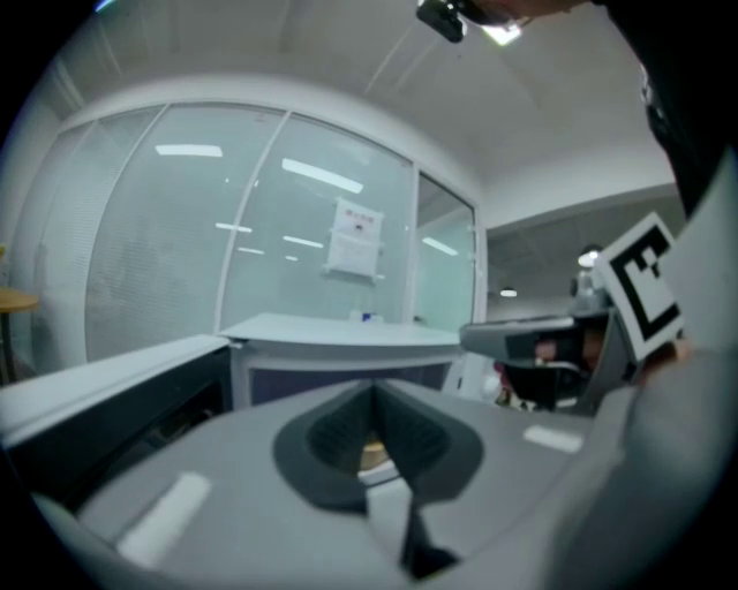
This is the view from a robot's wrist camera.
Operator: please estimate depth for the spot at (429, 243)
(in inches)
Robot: It's about 55.5 inches away.
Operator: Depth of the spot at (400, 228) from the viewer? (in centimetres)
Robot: 117.8 centimetres from the camera.
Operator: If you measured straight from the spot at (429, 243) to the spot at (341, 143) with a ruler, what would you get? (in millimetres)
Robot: About 1043 millimetres, straight-line.
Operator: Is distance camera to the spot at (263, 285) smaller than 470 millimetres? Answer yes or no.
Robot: no
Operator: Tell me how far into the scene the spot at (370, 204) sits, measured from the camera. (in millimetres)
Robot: The camera is 1082 millimetres from the spot at (370, 204).
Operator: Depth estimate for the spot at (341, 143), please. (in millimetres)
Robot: 1010 millimetres.
